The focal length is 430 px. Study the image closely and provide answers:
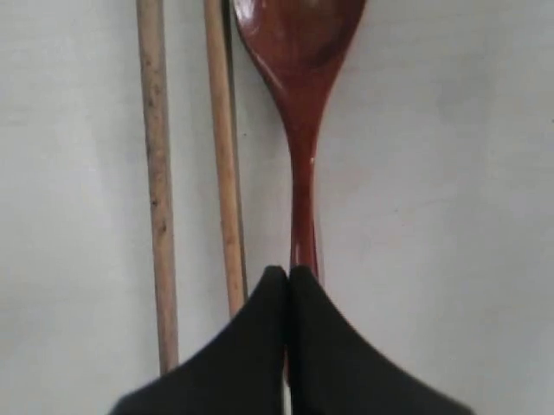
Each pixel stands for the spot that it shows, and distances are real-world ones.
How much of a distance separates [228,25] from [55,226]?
9.3cm

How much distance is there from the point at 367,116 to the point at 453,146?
3.5cm

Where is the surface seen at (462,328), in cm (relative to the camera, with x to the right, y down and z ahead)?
(8.3, 6.1, 19.1)

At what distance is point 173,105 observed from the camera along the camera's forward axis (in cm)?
14.2

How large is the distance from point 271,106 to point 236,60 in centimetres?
1.9

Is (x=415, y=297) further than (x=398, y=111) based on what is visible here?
Yes

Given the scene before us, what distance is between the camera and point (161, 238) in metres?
0.159

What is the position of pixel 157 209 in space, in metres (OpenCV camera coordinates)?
(-0.043, 0.007, 0.154)

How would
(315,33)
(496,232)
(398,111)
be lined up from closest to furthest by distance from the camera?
(315,33), (398,111), (496,232)

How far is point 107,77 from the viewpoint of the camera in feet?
0.448

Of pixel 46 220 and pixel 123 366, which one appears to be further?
pixel 123 366

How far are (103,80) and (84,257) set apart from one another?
0.215 ft

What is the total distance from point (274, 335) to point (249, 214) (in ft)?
0.268

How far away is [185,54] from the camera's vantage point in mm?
136

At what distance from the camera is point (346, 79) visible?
144 millimetres

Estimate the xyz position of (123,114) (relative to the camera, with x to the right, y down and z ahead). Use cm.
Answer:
(-5.0, -2.5, 14.1)

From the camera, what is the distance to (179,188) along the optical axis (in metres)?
0.153

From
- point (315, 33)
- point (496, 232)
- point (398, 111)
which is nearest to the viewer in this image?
point (315, 33)

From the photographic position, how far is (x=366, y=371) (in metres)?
0.068

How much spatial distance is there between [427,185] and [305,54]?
7.1 cm

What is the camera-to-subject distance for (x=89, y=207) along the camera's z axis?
0.152m

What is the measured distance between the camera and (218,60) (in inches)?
5.41

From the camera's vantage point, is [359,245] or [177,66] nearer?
[177,66]
